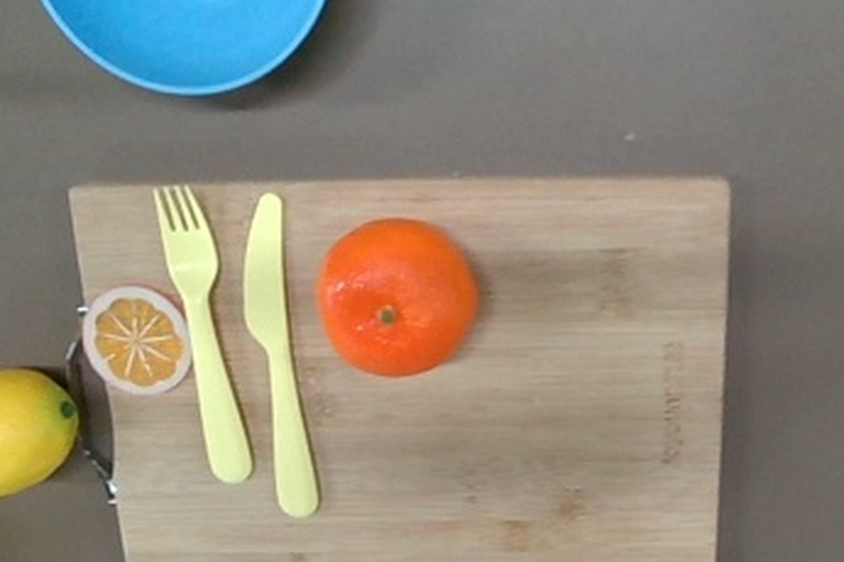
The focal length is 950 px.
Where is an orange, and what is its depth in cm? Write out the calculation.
Position in the image: (392, 289)
Opposite edges: (360, 226), (431, 368)
Size in pixels = sqrt((431 - 360)**2 + (368 - 226)**2) = 159 px
Physical size ~ 7.4 cm
Depth = focal length * physical size / size in pixels = 950 * 7.4 / 159 = 44.2 cm
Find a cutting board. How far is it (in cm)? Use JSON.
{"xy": [529, 472], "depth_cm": 51.2}
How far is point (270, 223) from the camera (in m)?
0.474
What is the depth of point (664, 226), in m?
0.476
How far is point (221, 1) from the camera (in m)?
0.449
